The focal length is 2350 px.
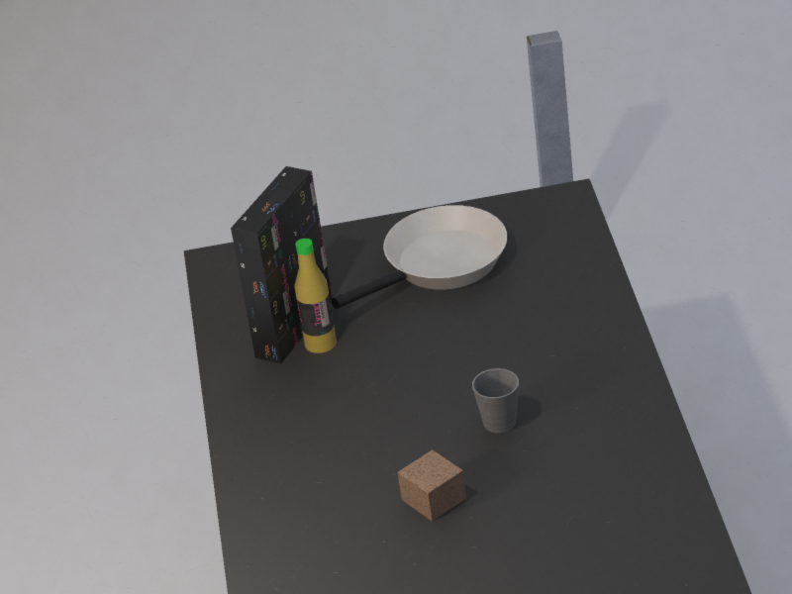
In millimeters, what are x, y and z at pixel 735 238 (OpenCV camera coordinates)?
(818, -142, 5668)

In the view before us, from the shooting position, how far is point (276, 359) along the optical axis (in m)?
4.35

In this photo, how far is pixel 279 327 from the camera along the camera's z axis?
4.32 m

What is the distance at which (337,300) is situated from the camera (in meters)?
4.37

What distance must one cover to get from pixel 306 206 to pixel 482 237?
1.428ft

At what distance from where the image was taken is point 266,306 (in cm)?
427.9

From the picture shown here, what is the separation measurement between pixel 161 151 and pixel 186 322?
77.5 cm

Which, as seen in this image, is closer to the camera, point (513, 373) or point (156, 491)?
point (513, 373)

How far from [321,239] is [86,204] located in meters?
1.83

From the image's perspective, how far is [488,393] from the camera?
13.607ft

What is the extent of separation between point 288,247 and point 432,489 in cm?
60.6

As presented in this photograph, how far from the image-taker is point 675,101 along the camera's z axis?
243.34 inches

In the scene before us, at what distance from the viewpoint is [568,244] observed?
179.35 inches

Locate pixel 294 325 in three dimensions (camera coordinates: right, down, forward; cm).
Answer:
(-18.9, 5.3, 437.4)

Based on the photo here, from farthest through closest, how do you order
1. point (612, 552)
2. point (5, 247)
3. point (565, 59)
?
point (565, 59)
point (5, 247)
point (612, 552)

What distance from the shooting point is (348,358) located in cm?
434.5

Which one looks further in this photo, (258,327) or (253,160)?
(253,160)
